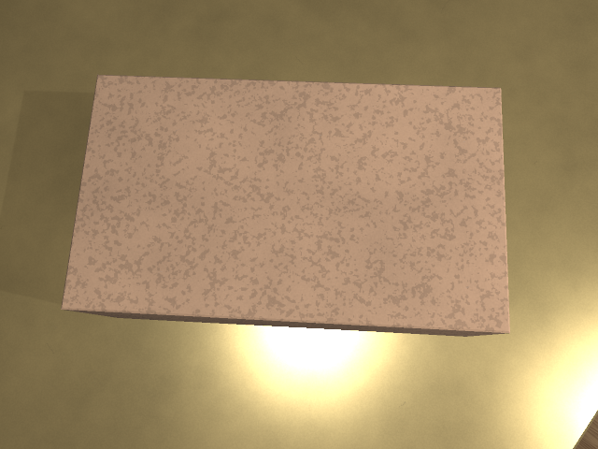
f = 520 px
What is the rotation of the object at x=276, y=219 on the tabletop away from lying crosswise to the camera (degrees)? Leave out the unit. 3
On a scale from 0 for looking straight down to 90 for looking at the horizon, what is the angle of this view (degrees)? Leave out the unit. 13
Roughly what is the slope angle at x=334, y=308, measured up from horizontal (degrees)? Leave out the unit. 0
